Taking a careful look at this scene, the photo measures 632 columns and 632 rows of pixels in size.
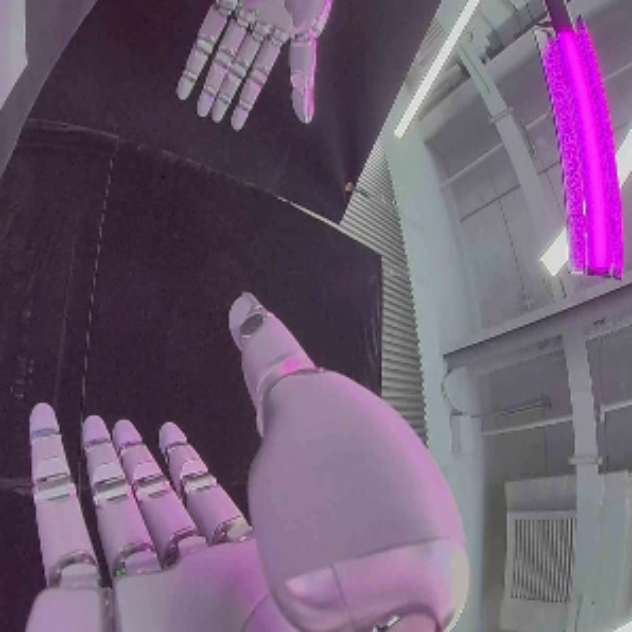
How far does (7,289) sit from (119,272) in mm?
304

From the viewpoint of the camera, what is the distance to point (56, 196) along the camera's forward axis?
0.543 meters

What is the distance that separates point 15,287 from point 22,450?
32.7 cm

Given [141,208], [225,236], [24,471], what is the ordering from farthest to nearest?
[225,236] → [141,208] → [24,471]

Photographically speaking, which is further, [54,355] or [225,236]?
[225,236]

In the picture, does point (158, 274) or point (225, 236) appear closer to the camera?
point (158, 274)

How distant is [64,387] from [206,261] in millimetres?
473

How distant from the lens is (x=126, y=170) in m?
0.684

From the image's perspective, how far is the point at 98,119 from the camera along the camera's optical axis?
0.643 metres

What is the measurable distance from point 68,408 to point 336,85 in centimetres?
115.2

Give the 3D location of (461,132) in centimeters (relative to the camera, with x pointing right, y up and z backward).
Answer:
(141.9, 142.0, -244.8)

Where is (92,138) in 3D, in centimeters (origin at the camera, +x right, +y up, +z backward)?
(-63.5, 46.1, -63.5)

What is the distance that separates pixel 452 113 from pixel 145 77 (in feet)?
9.055

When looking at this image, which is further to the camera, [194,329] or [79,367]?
[194,329]

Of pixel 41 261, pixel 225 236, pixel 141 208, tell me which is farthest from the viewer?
pixel 225 236

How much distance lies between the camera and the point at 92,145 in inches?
24.89

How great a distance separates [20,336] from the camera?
17.33 inches

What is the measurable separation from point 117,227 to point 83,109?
355 millimetres

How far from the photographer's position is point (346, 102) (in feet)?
3.219

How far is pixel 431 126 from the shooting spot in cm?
247.4

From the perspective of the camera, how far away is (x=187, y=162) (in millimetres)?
807

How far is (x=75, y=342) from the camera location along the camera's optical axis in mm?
535

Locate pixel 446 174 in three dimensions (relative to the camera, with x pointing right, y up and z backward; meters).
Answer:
(1.287, 1.113, -2.605)
